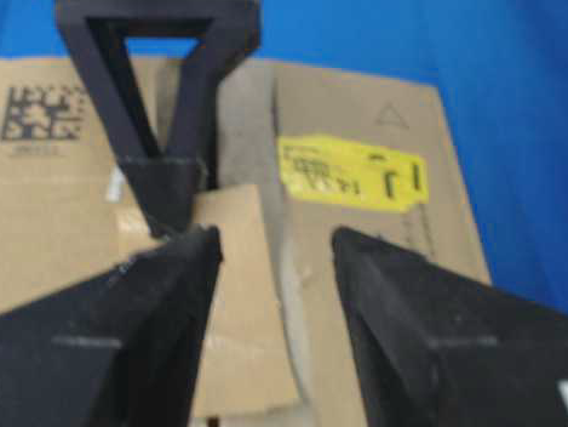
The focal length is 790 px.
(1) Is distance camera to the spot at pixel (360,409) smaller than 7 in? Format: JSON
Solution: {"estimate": false}
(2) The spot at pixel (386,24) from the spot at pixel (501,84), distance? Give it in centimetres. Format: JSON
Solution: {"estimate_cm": 9.4}
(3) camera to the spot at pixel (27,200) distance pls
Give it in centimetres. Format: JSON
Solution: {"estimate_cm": 28.2}
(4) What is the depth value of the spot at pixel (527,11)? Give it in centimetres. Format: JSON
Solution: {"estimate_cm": 61.1}
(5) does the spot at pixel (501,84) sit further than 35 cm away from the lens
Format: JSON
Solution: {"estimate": true}
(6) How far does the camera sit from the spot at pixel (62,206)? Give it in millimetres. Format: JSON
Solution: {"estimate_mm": 282}
